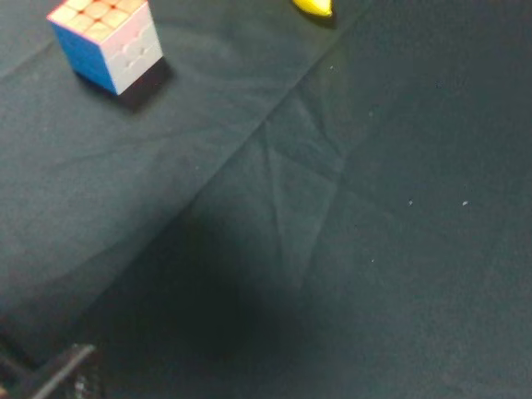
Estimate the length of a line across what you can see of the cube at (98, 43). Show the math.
Real size ≈ 8.0 cm
Endpoints: (67, 59), (152, 17)
Apparent size = √((152 − 67)² + (59 − 17)²) = 95 px
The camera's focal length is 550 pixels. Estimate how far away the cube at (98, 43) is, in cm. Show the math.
Distance from the camera = focal length × real size ÷ apparent size = 550 × 8.0 ÷ 95 = 46.3 cm
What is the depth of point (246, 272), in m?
0.396
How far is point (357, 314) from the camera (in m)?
0.380
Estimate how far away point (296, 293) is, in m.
0.388
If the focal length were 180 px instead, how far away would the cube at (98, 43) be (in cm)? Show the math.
Distance from the camera = focal length × real size ÷ apparent size = 180 × 8.0 ÷ 95 = 15.2 cm
